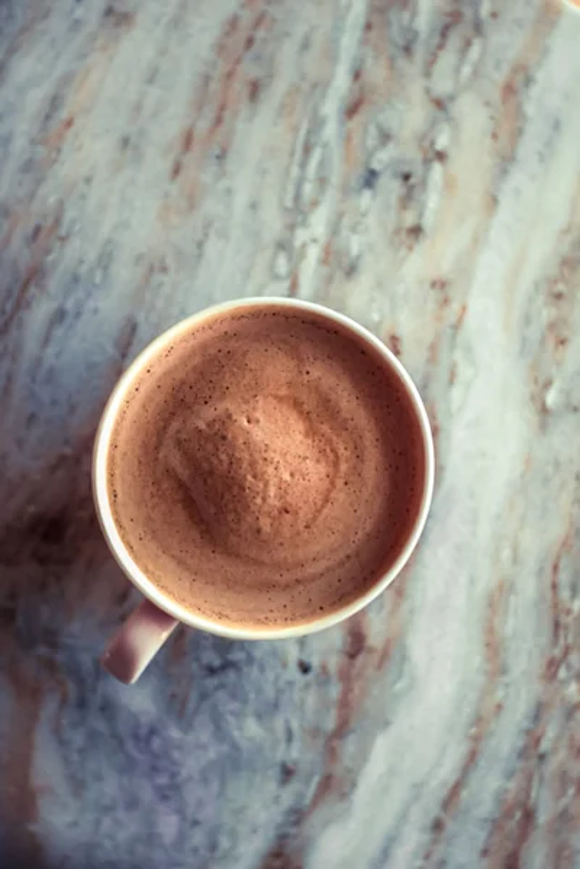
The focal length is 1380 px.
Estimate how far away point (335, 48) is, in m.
0.438
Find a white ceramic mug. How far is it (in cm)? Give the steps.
Position in the image: (163, 606)
Edges: (108, 669), (366, 330)
Size in the image = sqrt((366 - 108)**2 + (669 - 330)**2) = 426 px
Real size ~ 11.4 cm
Distance from the camera = focal length * real size / size in the image = 1380 * 11.4 / 426 = 36.9 cm
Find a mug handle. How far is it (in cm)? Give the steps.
Position in the image: (137, 642)
Edges: (112, 675), (161, 610)
Size in the image = sqrt((161 - 112)**2 + (675 - 610)**2) = 81 px
Real size ~ 2.2 cm
Distance from the camera = focal length * real size / size in the image = 1380 * 2.2 / 81 = 37.5 cm
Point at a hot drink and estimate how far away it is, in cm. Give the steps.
Position in the image: (266, 468)
Edges: (210, 619), (324, 317)
Size in the image = sqrt((324 - 210)**2 + (619 - 317)**2) = 323 px
Real size ~ 8.7 cm
Distance from the camera = focal length * real size / size in the image = 1380 * 8.7 / 323 = 37.2 cm
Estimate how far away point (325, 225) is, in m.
0.432
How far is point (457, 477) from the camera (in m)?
0.425
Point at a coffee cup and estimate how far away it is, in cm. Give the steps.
Position in the image: (151, 585)
Edges: (119, 678), (354, 322)
Size in the image = sqrt((354 - 119)**2 + (678 - 322)**2) = 427 px
Real size ~ 11.4 cm
Distance from the camera = focal length * real size / size in the image = 1380 * 11.4 / 427 = 36.8 cm
